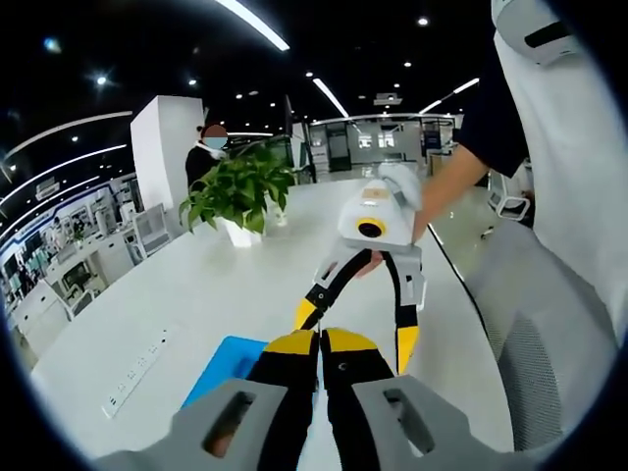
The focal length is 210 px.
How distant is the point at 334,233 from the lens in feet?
2.302

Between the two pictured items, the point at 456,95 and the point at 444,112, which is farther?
the point at 444,112

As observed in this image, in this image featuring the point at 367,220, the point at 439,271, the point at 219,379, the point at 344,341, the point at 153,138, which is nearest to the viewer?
the point at 344,341

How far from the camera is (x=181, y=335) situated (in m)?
0.321

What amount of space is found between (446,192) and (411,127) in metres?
6.307

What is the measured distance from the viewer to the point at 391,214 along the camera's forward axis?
0.173 meters

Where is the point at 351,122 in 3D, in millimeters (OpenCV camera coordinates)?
(971, -3317, 5299)

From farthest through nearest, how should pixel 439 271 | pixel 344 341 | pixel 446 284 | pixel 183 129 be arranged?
pixel 183 129
pixel 439 271
pixel 446 284
pixel 344 341

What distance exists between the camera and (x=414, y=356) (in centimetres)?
23.6

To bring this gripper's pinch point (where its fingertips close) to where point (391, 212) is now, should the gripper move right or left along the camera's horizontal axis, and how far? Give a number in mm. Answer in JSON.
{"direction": "right", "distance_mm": 60}

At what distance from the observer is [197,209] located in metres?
0.544

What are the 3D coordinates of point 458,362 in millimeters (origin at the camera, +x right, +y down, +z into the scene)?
(198, 177, 200)

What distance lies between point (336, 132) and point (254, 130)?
231.2 cm

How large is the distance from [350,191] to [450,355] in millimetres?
1141

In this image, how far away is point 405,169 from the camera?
18.0cm

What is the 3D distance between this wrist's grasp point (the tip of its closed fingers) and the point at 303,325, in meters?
0.109

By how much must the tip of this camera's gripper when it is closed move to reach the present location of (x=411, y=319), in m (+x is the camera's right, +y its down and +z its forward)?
(0.086, 0.021, 0.057)

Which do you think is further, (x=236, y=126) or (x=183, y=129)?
(x=236, y=126)

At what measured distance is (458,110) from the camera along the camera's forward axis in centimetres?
425.7

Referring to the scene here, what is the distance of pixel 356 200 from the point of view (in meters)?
0.184

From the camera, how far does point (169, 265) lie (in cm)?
64.2

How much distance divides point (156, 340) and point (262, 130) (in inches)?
223.23

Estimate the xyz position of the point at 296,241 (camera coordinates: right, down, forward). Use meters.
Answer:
(-0.070, 0.017, 0.679)

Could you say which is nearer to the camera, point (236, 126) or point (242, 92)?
point (242, 92)

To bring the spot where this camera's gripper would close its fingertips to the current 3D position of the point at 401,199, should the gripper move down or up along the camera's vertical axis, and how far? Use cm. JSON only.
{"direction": "up", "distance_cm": 9.4}

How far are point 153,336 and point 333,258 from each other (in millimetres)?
431

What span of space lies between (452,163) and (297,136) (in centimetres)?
180.2
